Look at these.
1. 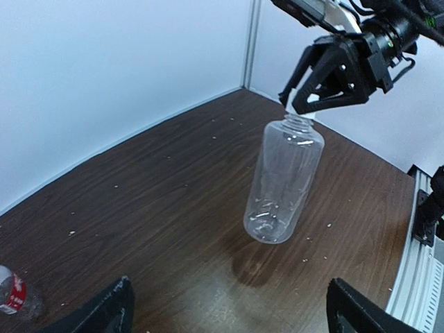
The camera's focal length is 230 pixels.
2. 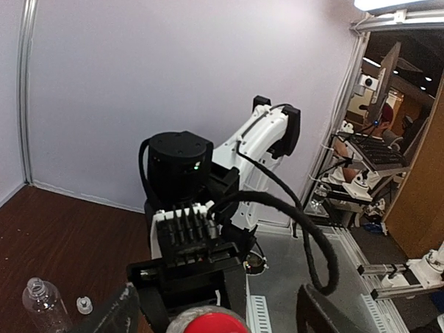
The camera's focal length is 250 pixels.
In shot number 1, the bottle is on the right.
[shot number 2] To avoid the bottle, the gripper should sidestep right.
